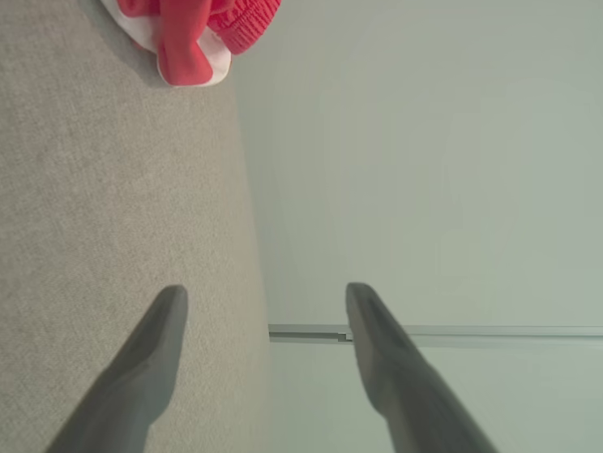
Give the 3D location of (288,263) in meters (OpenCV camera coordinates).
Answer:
(-0.031, 0.082, 0.875)

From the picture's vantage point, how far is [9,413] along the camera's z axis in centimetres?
12.8

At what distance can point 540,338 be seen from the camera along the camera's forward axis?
85.0 centimetres

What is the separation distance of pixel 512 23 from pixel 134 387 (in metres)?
0.73

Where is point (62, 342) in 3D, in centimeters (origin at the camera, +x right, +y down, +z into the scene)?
(-9.5, 4.6, 15.0)

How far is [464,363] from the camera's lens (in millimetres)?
907

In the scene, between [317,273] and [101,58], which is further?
[317,273]

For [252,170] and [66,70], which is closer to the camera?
[66,70]

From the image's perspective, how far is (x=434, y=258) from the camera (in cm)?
82.2

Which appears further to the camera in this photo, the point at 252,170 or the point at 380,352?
the point at 252,170

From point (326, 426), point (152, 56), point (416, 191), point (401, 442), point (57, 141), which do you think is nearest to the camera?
point (401, 442)

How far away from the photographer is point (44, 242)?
0.462 ft

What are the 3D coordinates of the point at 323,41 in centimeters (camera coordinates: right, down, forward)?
(3.3, -29.9, 66.1)

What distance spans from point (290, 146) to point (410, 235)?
0.29 m

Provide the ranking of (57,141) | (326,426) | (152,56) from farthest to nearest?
(326,426), (152,56), (57,141)

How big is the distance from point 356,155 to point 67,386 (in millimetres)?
652

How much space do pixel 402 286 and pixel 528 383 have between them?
36.2 cm

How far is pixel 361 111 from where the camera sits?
0.71m

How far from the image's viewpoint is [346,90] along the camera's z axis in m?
0.69

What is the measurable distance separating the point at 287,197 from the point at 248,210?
349 millimetres

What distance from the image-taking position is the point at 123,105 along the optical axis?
0.19 meters

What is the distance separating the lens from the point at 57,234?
14.6 centimetres

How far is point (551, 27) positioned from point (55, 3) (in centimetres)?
68.9
